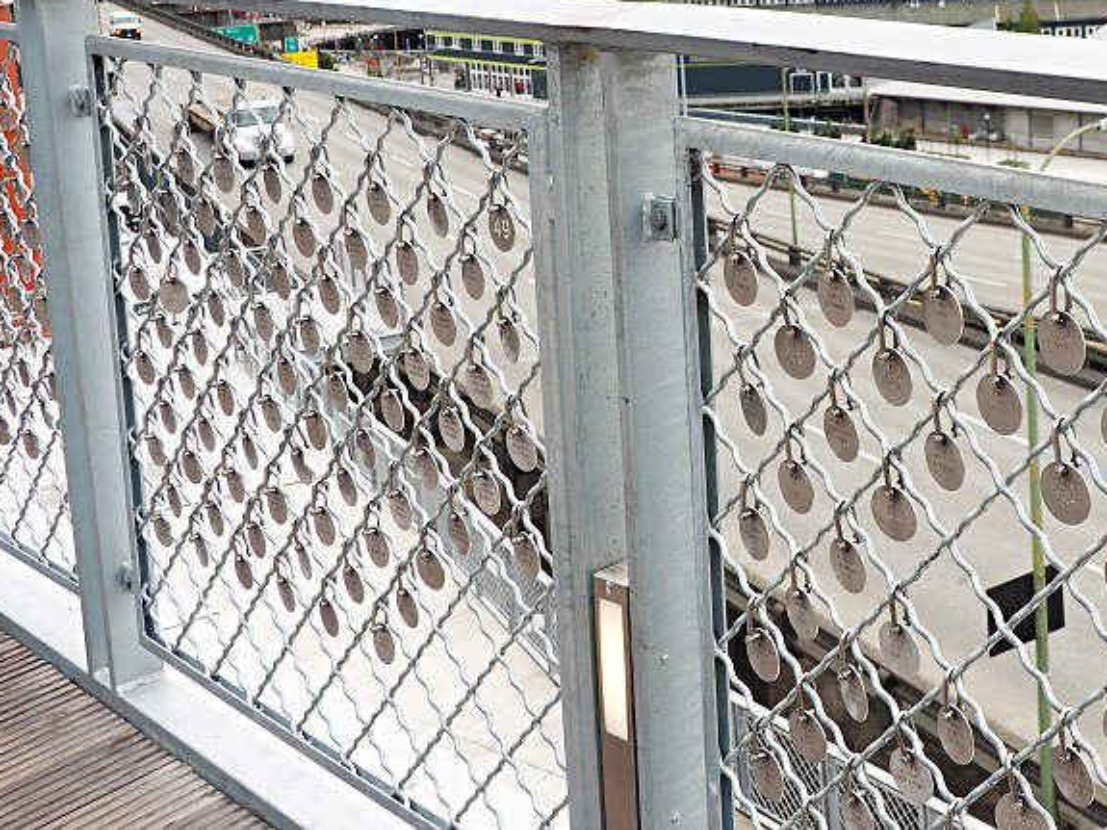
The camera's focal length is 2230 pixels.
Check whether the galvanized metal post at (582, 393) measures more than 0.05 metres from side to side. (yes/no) Yes.
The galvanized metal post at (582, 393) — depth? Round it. 2.6 metres.
